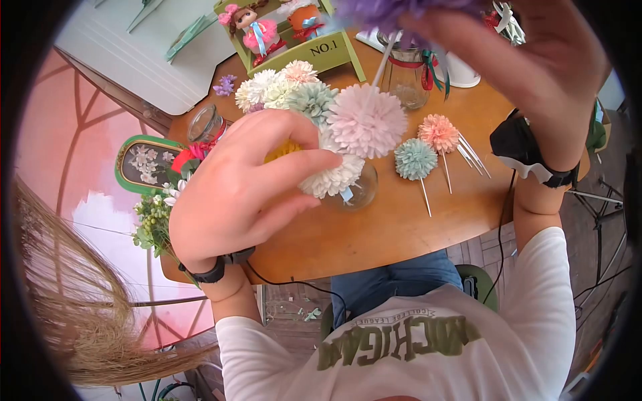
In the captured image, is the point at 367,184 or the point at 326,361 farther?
the point at 367,184

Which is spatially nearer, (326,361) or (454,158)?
(326,361)

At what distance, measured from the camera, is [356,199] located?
316 millimetres

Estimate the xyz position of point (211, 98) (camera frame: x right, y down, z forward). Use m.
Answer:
(-0.388, -0.338, 0.544)

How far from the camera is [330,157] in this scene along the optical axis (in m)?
0.144

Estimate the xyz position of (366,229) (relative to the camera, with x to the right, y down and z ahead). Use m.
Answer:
(0.059, 0.045, 0.310)

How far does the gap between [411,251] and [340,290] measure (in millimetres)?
343

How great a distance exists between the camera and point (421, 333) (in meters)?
0.202

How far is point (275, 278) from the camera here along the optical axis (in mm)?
330

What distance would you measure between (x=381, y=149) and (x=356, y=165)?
2.6 centimetres

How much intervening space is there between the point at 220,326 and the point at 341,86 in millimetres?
504

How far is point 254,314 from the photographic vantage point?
0.290 metres

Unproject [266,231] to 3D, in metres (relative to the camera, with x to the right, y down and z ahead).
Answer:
(-0.046, 0.023, 0.147)

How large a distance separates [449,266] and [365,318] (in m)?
0.349

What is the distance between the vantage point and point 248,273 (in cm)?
33.6

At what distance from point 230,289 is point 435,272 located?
0.493 m

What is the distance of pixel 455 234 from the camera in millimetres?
264

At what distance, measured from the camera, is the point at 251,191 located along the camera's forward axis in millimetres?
112

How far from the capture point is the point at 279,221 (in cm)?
15.2

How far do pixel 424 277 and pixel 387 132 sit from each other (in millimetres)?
483
